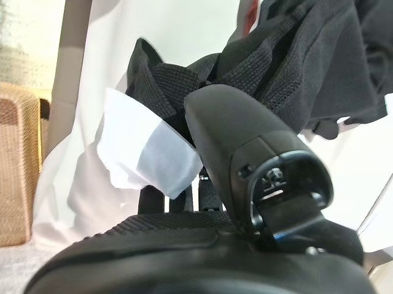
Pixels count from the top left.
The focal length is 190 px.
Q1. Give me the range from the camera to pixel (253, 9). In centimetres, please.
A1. 26.4

